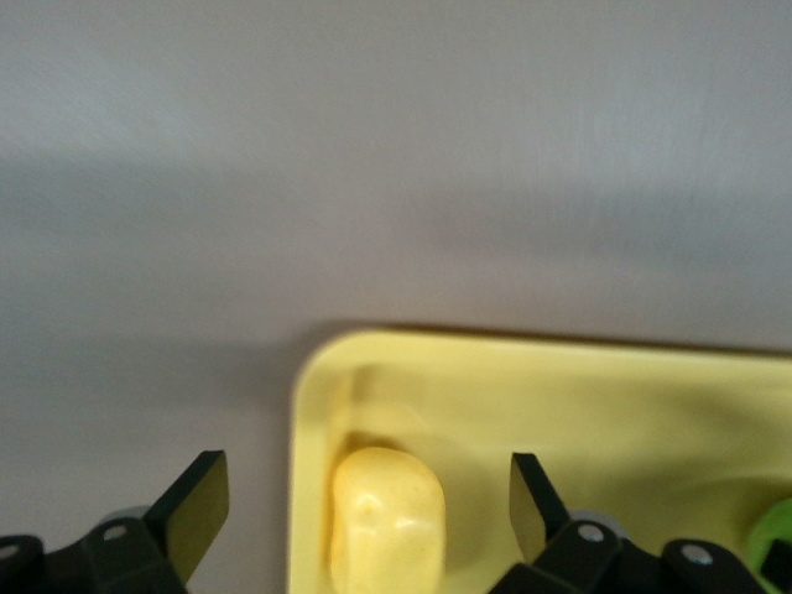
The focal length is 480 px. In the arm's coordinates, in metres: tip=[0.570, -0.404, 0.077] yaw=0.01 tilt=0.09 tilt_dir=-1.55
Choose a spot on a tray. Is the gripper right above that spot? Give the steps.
Tray: at (666, 439)
Going straight down, the gripper lands at: (379, 397)
Gap right in the picture ≈ 0.151 m
Gap up in the picture ≈ -0.030 m
Picture right, in the arm's axes = (cos(yaw), sin(yaw)) = (cos(0.01), sin(0.01)) = (1.000, 0.010)
Picture up, in the arm's axes = (-sin(yaw), cos(yaw)) = (-0.010, 1.000)
Move = gap right × picture right + gap up × picture up = 0.151 × (1.000, 0.010) + (-0.030) × (-0.010, 1.000) = (0.151, -0.028) m
New position = tip + move = (0.570, -0.404) + (0.151, -0.028) = (0.721, -0.432) m
Length of the move = √(0.151² + (-0.028)²) = 0.154 m
Lined up (within 0.02 m)? 0.154 ≥ 0.02, so no
